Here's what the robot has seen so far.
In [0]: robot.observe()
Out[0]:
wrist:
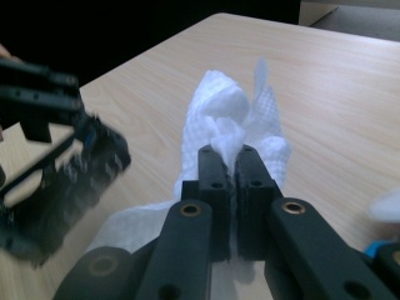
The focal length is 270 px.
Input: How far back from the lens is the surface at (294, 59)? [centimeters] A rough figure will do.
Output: 41
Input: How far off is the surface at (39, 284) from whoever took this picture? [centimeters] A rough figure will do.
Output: 25
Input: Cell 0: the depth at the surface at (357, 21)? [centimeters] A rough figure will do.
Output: 171
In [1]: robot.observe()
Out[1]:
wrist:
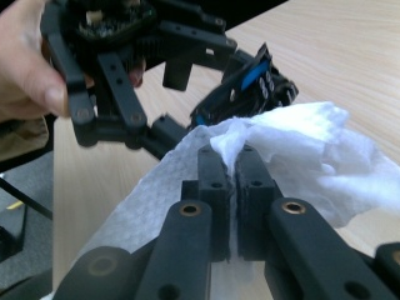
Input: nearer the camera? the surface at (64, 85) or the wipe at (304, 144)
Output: wipe at (304, 144)
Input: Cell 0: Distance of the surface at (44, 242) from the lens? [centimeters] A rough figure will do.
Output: 12
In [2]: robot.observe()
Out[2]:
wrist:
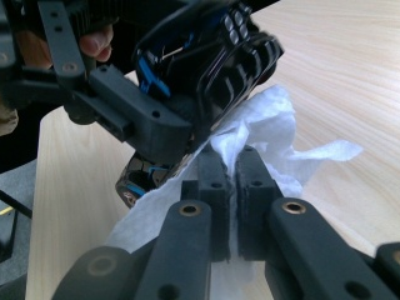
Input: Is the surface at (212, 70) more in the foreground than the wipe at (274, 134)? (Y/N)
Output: Y
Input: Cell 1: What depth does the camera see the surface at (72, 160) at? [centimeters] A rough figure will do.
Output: 38
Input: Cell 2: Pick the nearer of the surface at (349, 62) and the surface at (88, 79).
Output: surface at (88, 79)
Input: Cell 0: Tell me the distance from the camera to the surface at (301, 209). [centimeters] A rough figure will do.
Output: 7
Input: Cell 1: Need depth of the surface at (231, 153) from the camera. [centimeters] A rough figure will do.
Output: 10
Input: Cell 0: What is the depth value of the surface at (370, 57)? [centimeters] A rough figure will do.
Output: 37
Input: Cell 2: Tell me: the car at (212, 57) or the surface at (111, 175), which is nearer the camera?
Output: car at (212, 57)
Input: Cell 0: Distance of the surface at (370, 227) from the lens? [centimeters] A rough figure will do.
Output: 21
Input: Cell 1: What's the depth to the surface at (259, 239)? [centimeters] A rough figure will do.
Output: 8
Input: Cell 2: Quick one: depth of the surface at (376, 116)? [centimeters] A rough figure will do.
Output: 24
